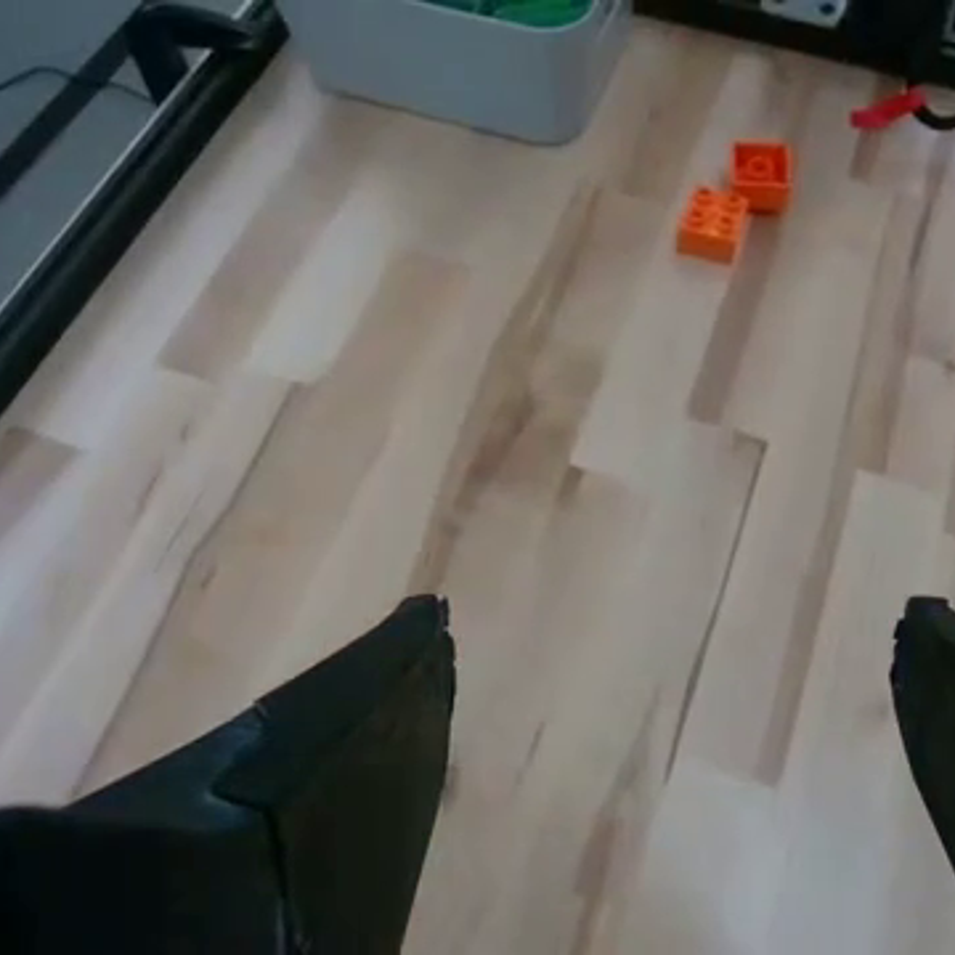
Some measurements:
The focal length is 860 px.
Ignoring left-right and up-down, how far ahead of the fingers along the approach axis is the orange block at (760, 157)? Roughly is fine. approximately 406 millimeters
For alignment with the orange block at (760, 157), is a rightward move of the end effector required? yes
To get the orange block at (760, 157) straight ahead of the gripper, up or down in its camera view? up
